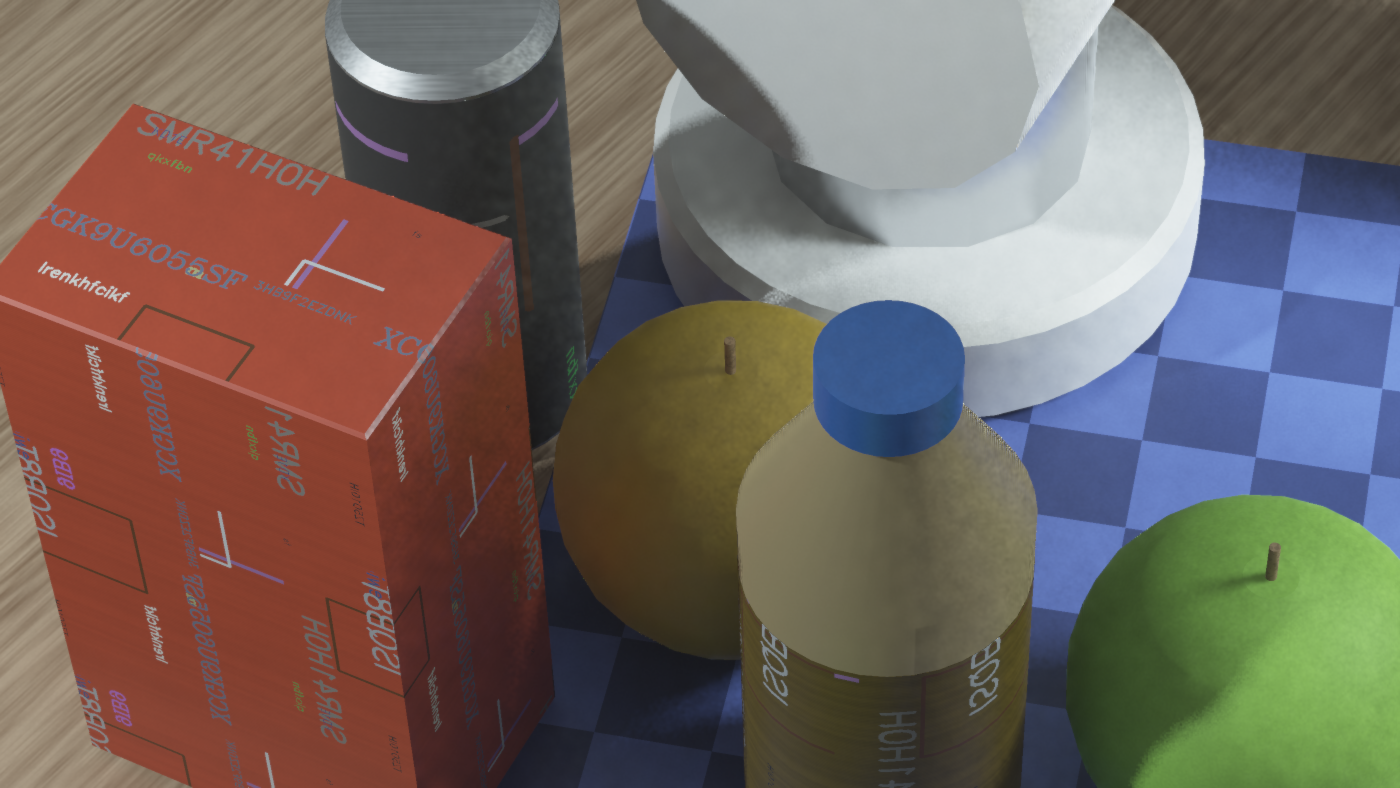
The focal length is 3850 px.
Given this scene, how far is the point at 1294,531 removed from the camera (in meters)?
0.835

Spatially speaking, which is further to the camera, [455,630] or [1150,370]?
[1150,370]

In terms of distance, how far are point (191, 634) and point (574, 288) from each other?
143 millimetres

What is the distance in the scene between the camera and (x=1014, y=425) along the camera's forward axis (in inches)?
37.60

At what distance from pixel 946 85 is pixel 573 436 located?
0.382ft

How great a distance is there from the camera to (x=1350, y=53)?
103.7 centimetres

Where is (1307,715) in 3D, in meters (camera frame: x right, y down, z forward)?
(0.128, 0.068, 0.813)

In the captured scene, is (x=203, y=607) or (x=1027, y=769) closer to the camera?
(x=203, y=607)

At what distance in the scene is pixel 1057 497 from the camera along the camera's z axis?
3.084ft

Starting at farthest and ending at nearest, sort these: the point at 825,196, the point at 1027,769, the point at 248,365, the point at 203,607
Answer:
the point at 825,196 → the point at 1027,769 → the point at 203,607 → the point at 248,365

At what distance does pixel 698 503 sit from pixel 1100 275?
0.457 ft

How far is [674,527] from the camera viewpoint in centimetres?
85.8

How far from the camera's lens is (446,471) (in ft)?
2.605

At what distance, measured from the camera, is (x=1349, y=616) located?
0.821 meters

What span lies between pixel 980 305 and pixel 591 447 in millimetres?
117

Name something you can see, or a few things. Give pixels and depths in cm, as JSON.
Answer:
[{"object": "bottle", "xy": [885, 573], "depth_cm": 77.3}]

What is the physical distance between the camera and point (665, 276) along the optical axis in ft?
3.250

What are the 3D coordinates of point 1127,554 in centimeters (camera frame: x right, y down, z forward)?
(9.4, 3.5, 84.7)
